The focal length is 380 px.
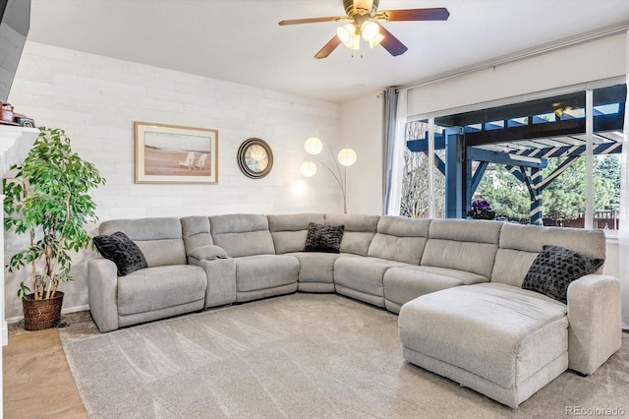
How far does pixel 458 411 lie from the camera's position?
2.10 metres

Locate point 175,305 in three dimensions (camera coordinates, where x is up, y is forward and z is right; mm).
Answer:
(-919, 3621, -1334)

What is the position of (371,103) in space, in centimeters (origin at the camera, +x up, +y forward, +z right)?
(158, 565, 85)

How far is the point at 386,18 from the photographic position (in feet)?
8.34

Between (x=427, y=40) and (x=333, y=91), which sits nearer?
(x=427, y=40)

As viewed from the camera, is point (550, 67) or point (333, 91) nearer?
point (550, 67)

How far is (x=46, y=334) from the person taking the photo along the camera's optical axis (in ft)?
10.7

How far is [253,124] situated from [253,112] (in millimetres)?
162

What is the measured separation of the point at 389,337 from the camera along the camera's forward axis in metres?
3.16

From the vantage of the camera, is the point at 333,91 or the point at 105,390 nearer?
the point at 105,390

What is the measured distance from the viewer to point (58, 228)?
348 cm

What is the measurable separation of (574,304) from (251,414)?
216 centimetres

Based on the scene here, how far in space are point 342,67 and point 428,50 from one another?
3.23 ft

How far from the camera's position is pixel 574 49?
3664 millimetres

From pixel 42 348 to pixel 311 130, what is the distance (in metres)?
4.29

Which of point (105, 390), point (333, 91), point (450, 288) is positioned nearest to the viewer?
point (105, 390)

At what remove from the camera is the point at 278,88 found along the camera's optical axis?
5281 mm

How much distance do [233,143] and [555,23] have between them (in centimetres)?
373

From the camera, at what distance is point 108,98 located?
411 cm

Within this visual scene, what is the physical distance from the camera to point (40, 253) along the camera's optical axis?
3.48 m

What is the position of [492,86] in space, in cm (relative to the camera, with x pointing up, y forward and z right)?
(140, 429, 203)

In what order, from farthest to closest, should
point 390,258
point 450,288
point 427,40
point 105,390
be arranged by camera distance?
point 390,258, point 427,40, point 450,288, point 105,390

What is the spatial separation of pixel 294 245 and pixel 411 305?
2592 mm
